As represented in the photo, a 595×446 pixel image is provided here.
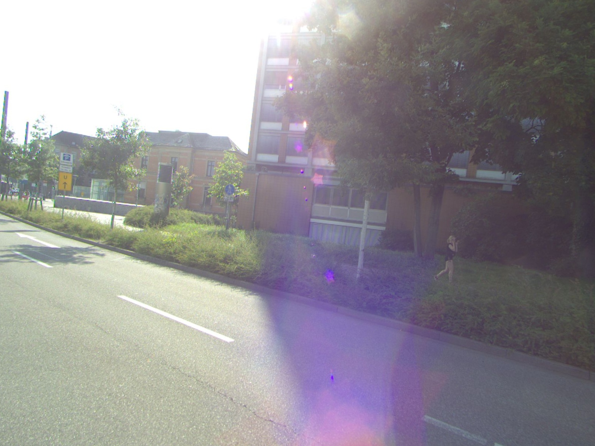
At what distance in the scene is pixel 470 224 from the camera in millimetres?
22014

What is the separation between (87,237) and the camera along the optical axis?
15.5 m

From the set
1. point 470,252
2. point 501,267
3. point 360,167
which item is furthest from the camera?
point 470,252

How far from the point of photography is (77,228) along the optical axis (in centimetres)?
1626

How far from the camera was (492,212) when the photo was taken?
75.2 feet

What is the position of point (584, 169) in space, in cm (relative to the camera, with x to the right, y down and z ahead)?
(770, -138, 965)

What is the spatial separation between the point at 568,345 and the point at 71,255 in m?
11.8

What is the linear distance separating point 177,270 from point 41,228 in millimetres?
12227

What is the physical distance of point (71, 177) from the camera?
64.1 feet

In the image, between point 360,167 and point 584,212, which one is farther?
point 584,212

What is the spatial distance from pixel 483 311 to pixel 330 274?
118 inches

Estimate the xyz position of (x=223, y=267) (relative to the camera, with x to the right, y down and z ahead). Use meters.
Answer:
(-1.87, 1.08, 9.34)

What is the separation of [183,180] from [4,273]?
1031 inches

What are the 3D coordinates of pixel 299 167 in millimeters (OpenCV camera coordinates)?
(315, -6073, 41541)

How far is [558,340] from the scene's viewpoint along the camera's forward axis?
5.23m

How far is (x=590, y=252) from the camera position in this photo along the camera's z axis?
14.7 metres

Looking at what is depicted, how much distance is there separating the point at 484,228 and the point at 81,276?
21.6 meters

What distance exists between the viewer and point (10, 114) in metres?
31.1

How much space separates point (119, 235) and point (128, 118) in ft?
15.8

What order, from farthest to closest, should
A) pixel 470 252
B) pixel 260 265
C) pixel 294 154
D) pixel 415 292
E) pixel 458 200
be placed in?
1. pixel 294 154
2. pixel 458 200
3. pixel 470 252
4. pixel 260 265
5. pixel 415 292

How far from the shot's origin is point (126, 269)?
9.41 metres

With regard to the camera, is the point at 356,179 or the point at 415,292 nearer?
the point at 415,292

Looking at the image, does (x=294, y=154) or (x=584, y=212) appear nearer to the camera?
(x=584, y=212)
